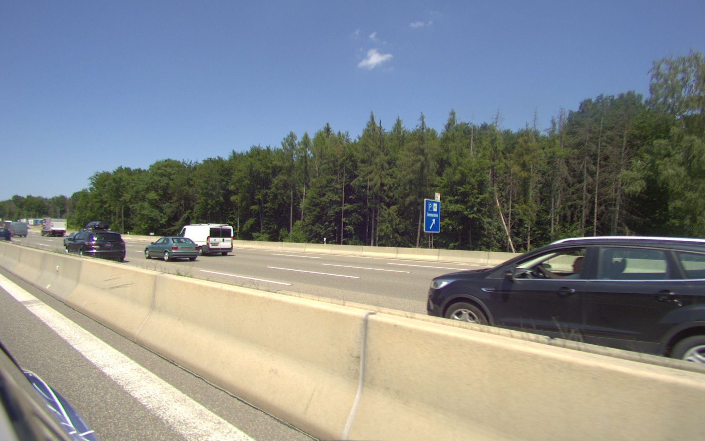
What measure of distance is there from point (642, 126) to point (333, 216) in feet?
151

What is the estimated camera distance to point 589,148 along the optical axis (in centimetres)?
4479

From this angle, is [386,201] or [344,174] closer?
[386,201]

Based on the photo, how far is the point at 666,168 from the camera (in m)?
34.5

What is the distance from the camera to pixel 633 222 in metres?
44.9

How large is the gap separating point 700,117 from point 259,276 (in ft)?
133

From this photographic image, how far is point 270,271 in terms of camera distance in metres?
17.0

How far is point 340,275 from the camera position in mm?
15509

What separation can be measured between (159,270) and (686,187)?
42.2 metres

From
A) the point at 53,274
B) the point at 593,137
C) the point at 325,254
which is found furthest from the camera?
the point at 593,137

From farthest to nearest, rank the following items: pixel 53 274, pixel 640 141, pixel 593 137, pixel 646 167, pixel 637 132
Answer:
1. pixel 593 137
2. pixel 640 141
3. pixel 637 132
4. pixel 646 167
5. pixel 53 274

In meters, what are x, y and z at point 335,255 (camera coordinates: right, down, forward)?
(-0.99, 3.07, 31.55)

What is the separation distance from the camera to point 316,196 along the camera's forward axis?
67507 mm

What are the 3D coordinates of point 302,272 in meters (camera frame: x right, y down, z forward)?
(-2.06, 2.35, 16.80)

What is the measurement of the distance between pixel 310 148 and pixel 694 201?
57722 mm

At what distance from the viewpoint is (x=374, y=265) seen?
21.7m

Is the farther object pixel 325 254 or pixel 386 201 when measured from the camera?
pixel 386 201

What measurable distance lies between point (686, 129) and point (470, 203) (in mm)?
21638

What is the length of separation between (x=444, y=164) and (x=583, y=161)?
19.0 m

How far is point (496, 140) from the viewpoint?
5108 cm

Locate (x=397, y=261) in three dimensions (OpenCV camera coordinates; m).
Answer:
(3.65, 2.98, 26.80)

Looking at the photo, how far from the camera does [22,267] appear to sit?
35.1 ft

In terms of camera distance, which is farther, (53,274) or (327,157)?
(327,157)
